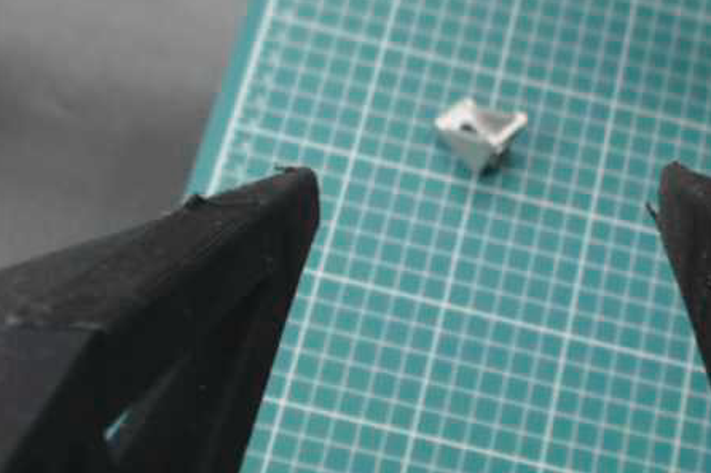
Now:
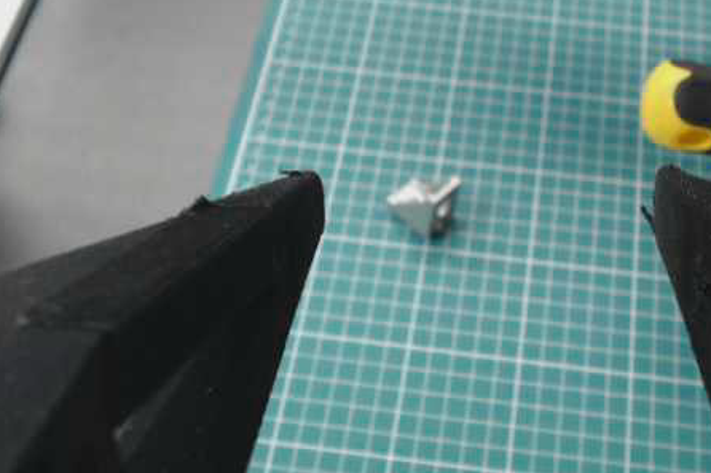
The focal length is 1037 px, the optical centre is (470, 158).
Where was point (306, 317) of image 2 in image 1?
[329, 256]
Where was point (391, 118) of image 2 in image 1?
[446, 10]
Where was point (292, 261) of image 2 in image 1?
on the gripper
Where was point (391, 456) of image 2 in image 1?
[413, 432]
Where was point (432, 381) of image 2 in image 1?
[467, 349]
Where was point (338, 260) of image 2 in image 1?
[371, 188]
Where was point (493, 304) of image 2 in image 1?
[544, 264]
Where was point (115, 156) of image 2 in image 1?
[106, 17]
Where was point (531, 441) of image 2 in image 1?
[570, 431]
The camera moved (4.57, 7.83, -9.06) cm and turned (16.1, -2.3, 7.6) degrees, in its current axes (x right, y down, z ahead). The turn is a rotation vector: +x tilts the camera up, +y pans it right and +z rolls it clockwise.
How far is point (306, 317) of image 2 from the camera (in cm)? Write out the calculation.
Match in image 1: (329, 256)
Lens distortion: small
With the camera's turn undone = (329, 256) rotated by (-16.1, 2.3, -7.6) degrees = (398, 581)
Shift in y = 581 - 317 = 264 px
Pixels from centre = 581 - 158 = 423 px
Depth = (focal length * move down - pixels from centre * move ahead) / shift = (1037 * 7.83 - 423 * (-9.06)) / 264 = (8119.71 - (-3832.38)) / 264 = 11952.09 / 264 = 45.3 cm
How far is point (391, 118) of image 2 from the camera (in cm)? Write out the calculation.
Match in image 1: (446, 10)
Lens distortion: small
With the camera's turn undone = (446, 10) rotated by (-16.1, 2.3, -7.6) degrees = (488, 304)
Shift in y = 304 - 118 = 186 px
Pixels from centre = 304 - 158 = 146 px
Depth = (focal length * move down - pixels from centre * move ahead) / shift = (1037 * 7.83 - 146 * (-9.06)) / 186 = (8119.71 - (-1322.76)) / 186 = 9442.47 / 186 = 50.8 cm
